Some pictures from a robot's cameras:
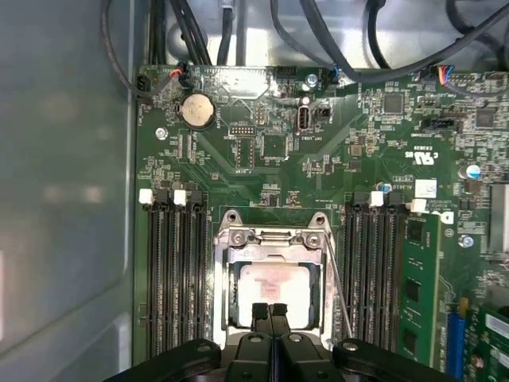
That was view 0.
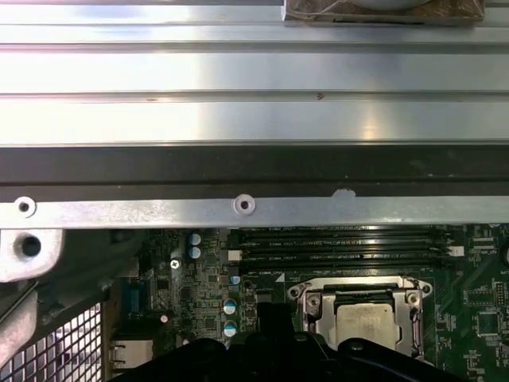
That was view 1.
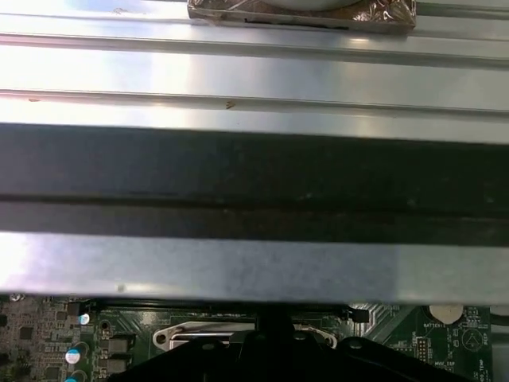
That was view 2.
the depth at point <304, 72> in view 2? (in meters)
0.224 metres
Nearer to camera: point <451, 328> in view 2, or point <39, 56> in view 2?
point <451, 328> in view 2
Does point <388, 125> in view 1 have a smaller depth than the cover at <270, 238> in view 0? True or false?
false
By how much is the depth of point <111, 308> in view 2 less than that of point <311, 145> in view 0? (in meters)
0.028 metres
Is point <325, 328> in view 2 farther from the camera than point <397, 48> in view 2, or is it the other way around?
point <397, 48> in view 2
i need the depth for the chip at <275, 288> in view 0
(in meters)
0.193 metres
